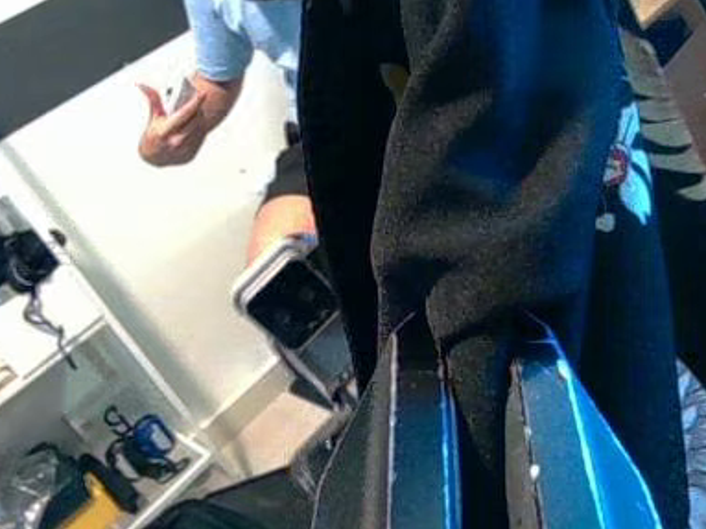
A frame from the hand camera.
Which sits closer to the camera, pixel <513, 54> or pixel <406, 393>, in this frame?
Looks like pixel <406, 393>.
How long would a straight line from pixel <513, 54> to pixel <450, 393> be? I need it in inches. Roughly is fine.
~2 inches
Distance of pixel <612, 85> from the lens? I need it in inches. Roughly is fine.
4 inches, roughly.
